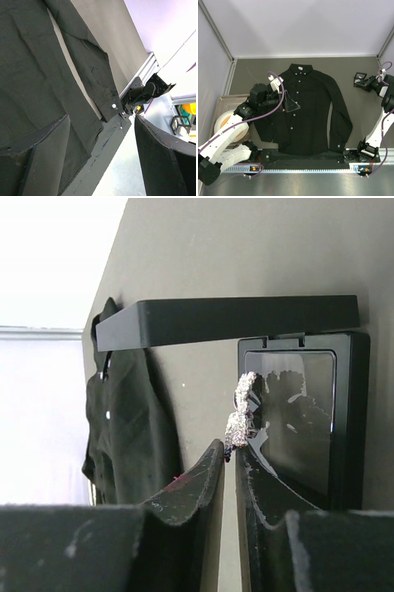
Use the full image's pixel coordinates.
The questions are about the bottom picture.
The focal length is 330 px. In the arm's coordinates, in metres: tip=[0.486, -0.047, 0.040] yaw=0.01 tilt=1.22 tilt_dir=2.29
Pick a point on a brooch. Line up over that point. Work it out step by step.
Brooch: at (243, 410)
Where the gripper would land: (266, 439)
Gap right in the image ≈ 0.011 m, after correcting for the viewing angle (in raw pixels, the point is left of the landing spot)
Gap up in the image ≈ 0.016 m
Image right, in the arm's axes = (cos(yaw), sin(yaw)) = (cos(0.01), sin(0.01)) = (1.000, 0.010)
Image up, in the arm's axes = (-sin(yaw), cos(yaw)) = (-0.010, 1.000)
Move = gap right * image right + gap up * image up = 0.011 * (1.000, 0.010) + 0.016 * (-0.010, 1.000) = (0.011, 0.016) m
Target = tip + move = (0.486, -0.047) + (0.011, 0.016) = (0.497, -0.031) m
Length of the move = sqrt(0.011^2 + 0.016^2) = 0.019 m
Lined up before moving (within 0.02 m)? 0.019 < 0.02, so yes
